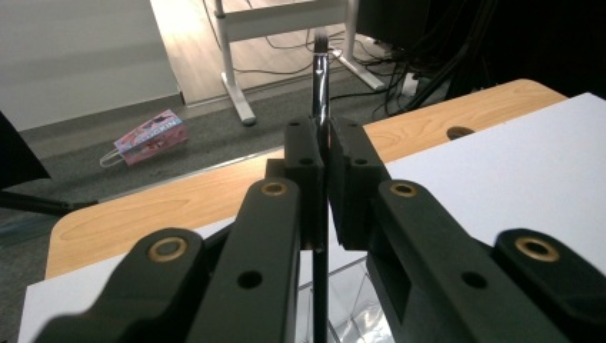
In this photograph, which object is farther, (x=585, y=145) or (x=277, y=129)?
(x=277, y=129)

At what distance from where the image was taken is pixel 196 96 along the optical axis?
1.726 metres

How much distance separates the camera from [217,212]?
36.7 cm

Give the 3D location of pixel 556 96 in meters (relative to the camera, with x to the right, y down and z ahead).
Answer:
(0.454, -0.135, 0.551)

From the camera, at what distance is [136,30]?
1.353 m

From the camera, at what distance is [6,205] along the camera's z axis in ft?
3.297

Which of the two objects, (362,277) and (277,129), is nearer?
(362,277)

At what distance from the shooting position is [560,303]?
0.164 feet

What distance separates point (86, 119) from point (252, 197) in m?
1.838

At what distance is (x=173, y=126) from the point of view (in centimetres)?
136.8

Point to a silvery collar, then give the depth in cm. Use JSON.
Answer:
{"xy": [320, 79], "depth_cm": 11.7}

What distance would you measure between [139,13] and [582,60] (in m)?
1.846

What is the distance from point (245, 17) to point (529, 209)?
55.87 inches

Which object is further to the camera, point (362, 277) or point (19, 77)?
point (19, 77)

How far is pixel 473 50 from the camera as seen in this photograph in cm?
133.0

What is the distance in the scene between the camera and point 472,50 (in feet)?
4.378

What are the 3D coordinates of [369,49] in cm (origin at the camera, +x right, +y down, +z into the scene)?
(45.7, -84.6, 213.6)

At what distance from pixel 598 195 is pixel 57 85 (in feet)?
5.827
